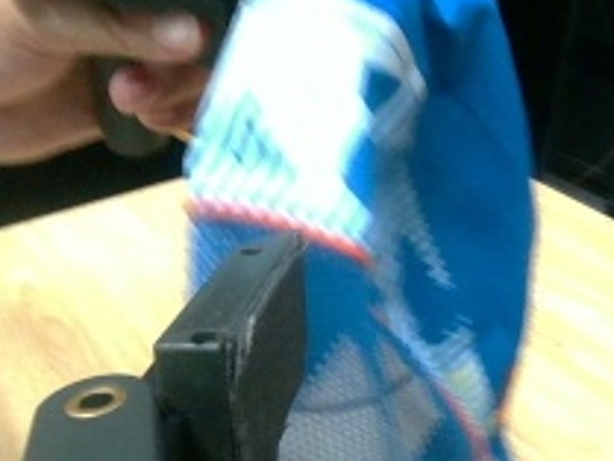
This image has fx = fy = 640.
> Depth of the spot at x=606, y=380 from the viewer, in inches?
16.3
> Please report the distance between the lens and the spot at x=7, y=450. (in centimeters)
40.3
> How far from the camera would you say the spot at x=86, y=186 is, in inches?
56.0
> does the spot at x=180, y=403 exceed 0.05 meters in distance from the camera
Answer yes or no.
yes
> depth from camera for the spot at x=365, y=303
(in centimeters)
12.1
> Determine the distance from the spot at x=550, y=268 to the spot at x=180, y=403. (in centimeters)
51.2
